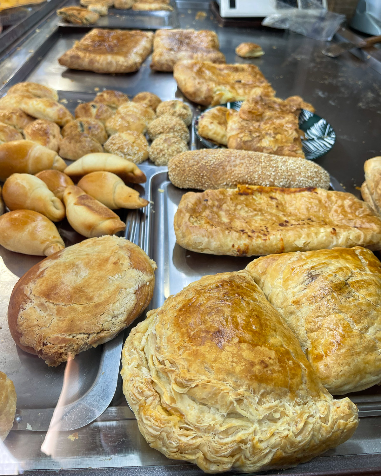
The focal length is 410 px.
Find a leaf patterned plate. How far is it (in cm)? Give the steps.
Position in the image: (307, 124)
Edges: (193, 124), (335, 137)
Apparent span = sqrt((335 - 193)**2 + (137 - 124)**2) = 143 px
Real span ~ 20.2 cm
Depth = focal length * real span / apparent span = 410 * 20.2 / 143 = 57.9 cm
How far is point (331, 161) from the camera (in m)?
0.584
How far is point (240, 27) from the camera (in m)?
1.029
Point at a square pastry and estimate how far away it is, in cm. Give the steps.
Position in the image: (109, 51)
Edges: (59, 58), (151, 45)
Apparent span = sqrt((151 - 59)**2 + (58 - 45)**2) = 93 px
Real span ~ 17.5 cm
Depth = focal length * real span / apparent span = 410 * 17.5 / 93 = 77.2 cm
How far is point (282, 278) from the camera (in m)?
0.357
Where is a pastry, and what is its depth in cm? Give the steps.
Position in the image: (243, 170)
Edges: (168, 167), (328, 173)
Apparent span = sqrt((328 - 168)**2 + (173 - 167)**2) = 160 px
Real span ~ 19.1 cm
Depth = focal length * real span / apparent span = 410 * 19.1 / 160 = 48.9 cm
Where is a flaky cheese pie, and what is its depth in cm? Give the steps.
Position in the image: (228, 382)
Edges: (138, 325), (331, 447)
Apparent span = sqrt((331 - 138)**2 + (447 - 325)**2) = 228 px
Real span ~ 16.1 cm
Depth = focal length * real span / apparent span = 410 * 16.1 / 228 = 29.0 cm
